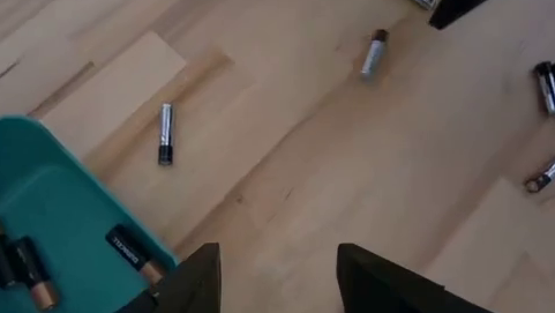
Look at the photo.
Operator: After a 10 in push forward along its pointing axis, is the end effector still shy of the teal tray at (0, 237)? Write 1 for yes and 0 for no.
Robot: 0
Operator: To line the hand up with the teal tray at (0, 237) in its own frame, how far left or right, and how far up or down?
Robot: 6.6 in to the left, 2.1 in down
